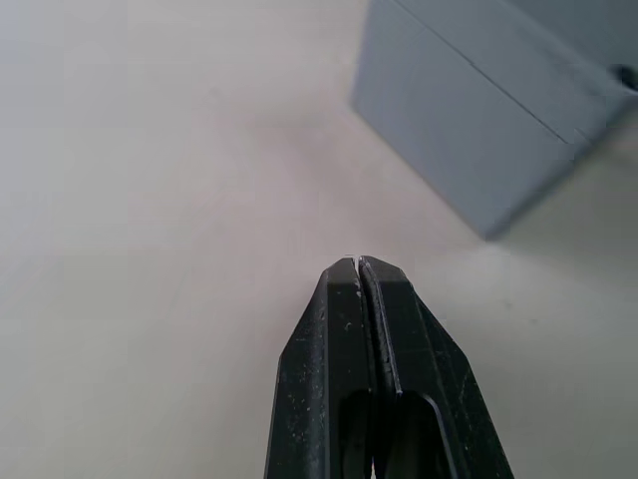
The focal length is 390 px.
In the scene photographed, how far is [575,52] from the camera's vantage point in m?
0.077

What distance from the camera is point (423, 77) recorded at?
0.362ft

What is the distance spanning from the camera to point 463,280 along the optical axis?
11.6 centimetres

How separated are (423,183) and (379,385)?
8.7cm

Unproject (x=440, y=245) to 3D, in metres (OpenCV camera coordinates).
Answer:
(0.037, 0.002, 0.122)

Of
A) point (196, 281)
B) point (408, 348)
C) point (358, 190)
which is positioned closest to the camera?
point (408, 348)

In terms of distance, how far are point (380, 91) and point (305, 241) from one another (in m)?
0.056

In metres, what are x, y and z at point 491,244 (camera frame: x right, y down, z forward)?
(0.054, 0.002, 0.123)

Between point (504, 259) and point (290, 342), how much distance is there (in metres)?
0.083

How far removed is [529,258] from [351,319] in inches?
3.19

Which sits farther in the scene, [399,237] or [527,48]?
[399,237]

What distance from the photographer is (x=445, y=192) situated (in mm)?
128

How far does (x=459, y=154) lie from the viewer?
0.376ft

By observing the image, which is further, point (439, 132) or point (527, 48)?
point (439, 132)

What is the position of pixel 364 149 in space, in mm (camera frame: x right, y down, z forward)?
(15, -31, 137)

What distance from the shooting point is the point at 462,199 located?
0.405 ft

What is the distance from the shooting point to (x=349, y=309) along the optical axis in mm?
70

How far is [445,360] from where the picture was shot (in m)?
0.063

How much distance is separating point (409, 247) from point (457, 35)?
0.191 ft

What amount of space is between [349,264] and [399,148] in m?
0.063

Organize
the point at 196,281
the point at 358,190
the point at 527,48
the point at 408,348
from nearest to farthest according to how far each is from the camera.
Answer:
1. the point at 408,348
2. the point at 527,48
3. the point at 196,281
4. the point at 358,190

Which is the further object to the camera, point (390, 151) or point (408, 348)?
point (390, 151)

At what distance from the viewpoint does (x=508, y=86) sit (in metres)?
0.091
